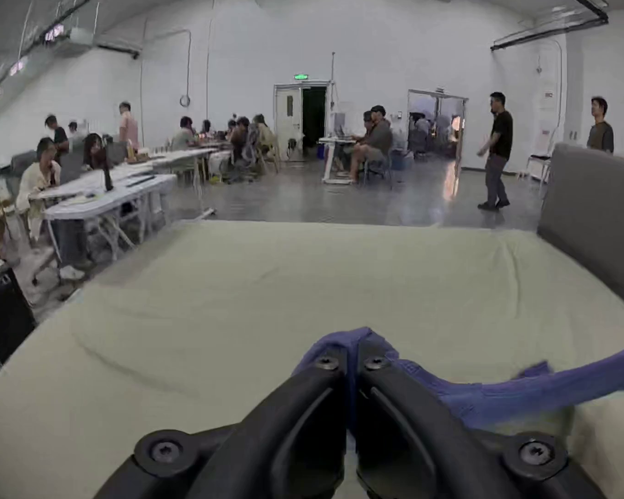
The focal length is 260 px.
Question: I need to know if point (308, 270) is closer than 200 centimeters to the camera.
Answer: yes

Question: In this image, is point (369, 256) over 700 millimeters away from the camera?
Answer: yes

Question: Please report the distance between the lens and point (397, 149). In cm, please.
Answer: 550.7 centimeters

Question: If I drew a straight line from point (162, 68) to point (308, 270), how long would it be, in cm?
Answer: 860.5 centimeters

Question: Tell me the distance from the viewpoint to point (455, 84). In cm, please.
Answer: 527.3 centimeters

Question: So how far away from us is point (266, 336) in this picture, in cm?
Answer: 59.2 centimeters

